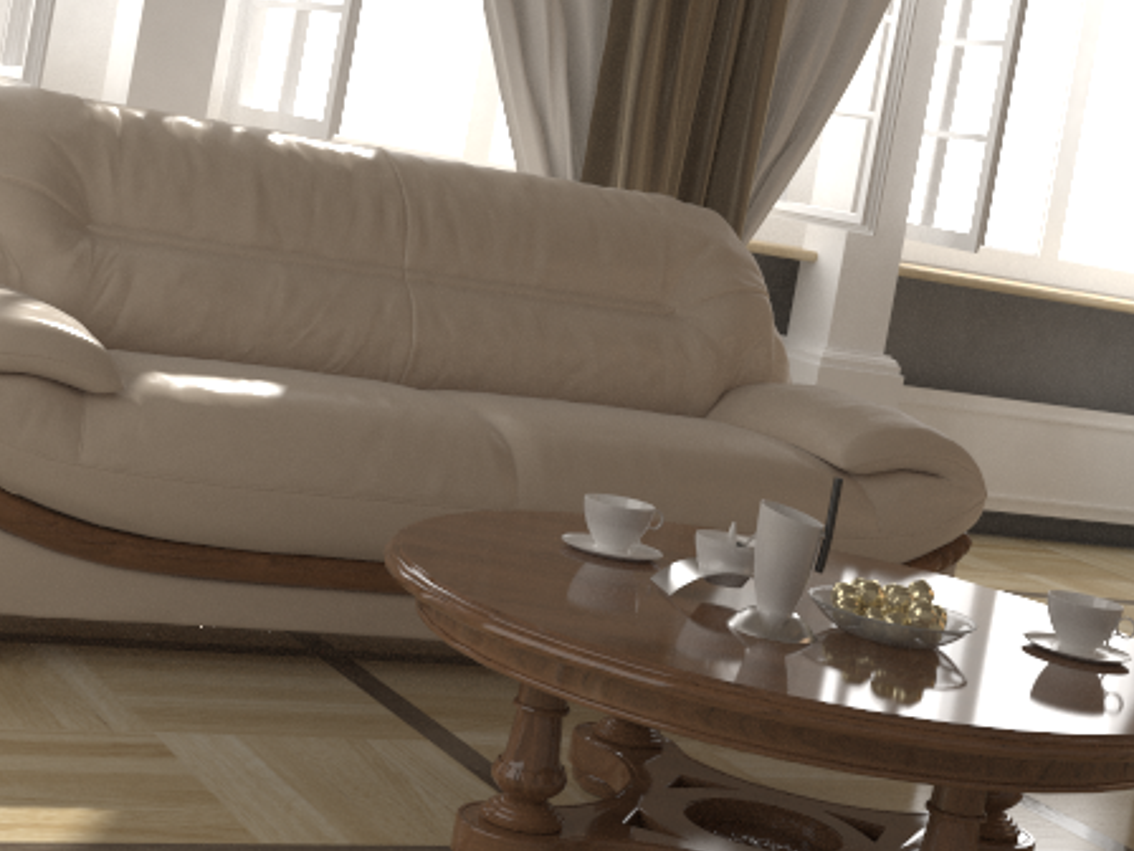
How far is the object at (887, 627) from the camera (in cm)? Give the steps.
Edge pixels: (809, 595), (970, 631)
Actual span ≈ 22.0 cm
Span in pixels = sqrt((970 - 809)^2 + (631 - 595)^2) = 165 px
Focal length ≈ 2240 px
Distance = focal length * actual span / span in pixels = 2240 * 22.0 / 165 = 298.7 cm
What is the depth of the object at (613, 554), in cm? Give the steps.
Edge pixels: (561, 540), (662, 559)
Actual span ≈ 15.0 cm
Span in pixels = sqrt((662 - 561)^2 + (559 - 540)^2) = 103 px
Distance = focal length * actual span / span in pixels = 2240 * 15.0 / 103 = 326.2 cm
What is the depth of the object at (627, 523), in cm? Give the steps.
Edge pixels: (585, 521), (661, 521)
Actual span ≈ 11.1 cm
Span in pixels = 661 - 585 = 76 px
Distance = focal length * actual span / span in pixels = 2240 * 11.1 / 76 = 327.2 cm
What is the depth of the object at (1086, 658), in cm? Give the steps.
Edge pixels: (1024, 641), (1127, 662)
Actual span ≈ 14.7 cm
Span in pixels = sqrt((1127 - 1024)^2 + (662 - 641)^2) = 105 px
Distance = focal length * actual span / span in pixels = 2240 * 14.7 / 105 = 313.6 cm
